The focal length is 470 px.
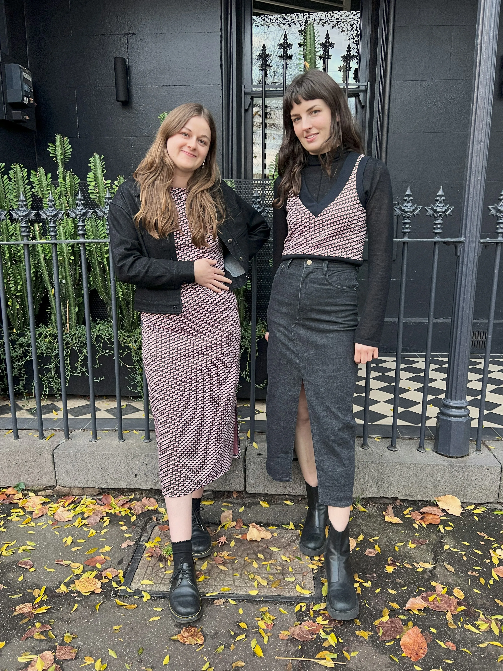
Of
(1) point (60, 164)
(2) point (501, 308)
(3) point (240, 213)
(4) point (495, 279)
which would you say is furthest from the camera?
(2) point (501, 308)

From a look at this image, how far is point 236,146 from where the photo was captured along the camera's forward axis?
5047mm

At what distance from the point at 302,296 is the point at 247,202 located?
4.73 ft

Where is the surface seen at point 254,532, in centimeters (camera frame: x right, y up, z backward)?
(1, -99, -238)

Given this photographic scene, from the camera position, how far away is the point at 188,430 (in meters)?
2.07

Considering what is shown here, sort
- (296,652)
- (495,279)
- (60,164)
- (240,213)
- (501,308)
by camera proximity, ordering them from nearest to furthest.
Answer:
(296,652), (240,213), (495,279), (60,164), (501,308)

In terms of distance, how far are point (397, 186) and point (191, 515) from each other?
14.0 feet

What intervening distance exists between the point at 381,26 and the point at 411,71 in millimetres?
538

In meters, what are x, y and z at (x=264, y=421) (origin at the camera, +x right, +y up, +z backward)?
(0.09, -0.59, -3.22)

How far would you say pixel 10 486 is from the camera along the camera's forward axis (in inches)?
110

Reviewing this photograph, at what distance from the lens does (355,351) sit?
1.92m

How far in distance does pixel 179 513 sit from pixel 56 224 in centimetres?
261

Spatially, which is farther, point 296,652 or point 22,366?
point 22,366

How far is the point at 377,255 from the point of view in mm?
1839

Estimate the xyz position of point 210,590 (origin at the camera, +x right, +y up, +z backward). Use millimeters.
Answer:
(-178, -1098, -2027)

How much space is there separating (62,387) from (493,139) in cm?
486

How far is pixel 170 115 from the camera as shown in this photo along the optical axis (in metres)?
1.90

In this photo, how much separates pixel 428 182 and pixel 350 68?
1483 mm

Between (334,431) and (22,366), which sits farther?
(22,366)

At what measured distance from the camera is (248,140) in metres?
5.21

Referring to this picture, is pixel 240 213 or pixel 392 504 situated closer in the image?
pixel 240 213

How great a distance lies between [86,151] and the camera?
517 cm

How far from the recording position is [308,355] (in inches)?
77.1
